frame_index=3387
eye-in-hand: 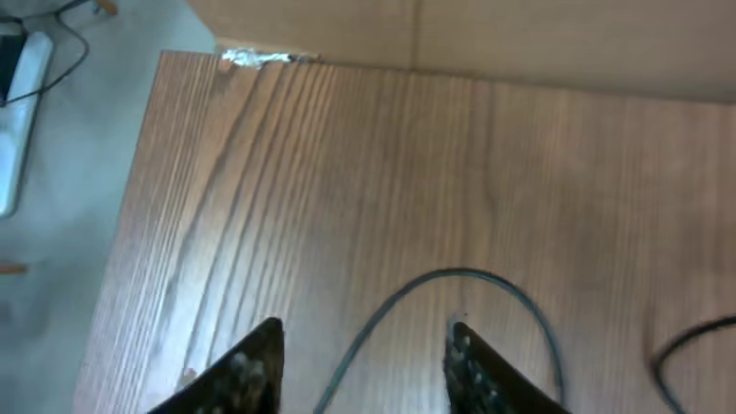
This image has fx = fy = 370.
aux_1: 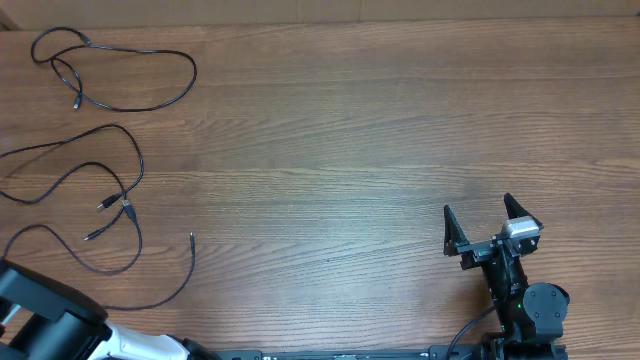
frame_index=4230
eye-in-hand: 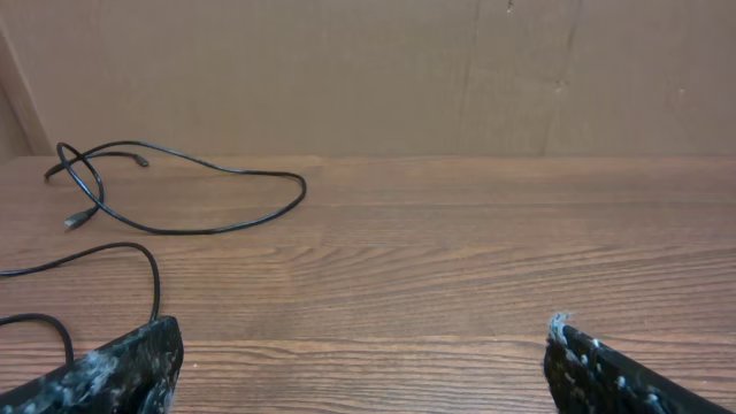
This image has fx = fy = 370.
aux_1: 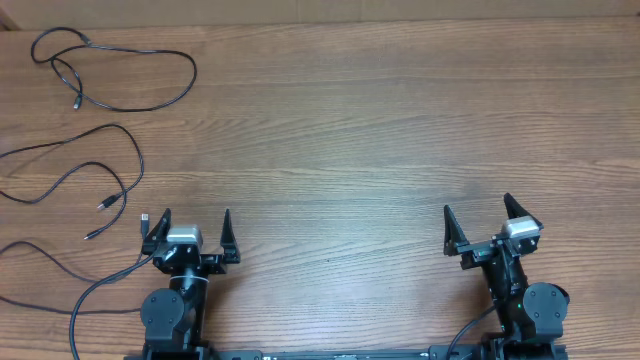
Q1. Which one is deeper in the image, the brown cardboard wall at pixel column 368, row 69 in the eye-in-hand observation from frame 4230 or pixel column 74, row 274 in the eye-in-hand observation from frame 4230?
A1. The brown cardboard wall at pixel column 368, row 69 in the eye-in-hand observation from frame 4230.

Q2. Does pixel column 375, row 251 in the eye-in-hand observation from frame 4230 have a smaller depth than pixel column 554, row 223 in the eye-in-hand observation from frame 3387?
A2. Nope.

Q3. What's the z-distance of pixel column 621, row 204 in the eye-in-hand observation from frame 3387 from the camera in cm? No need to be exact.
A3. 23 cm.

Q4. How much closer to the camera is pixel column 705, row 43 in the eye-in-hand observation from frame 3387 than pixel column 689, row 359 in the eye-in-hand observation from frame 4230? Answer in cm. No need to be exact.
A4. 8 cm.

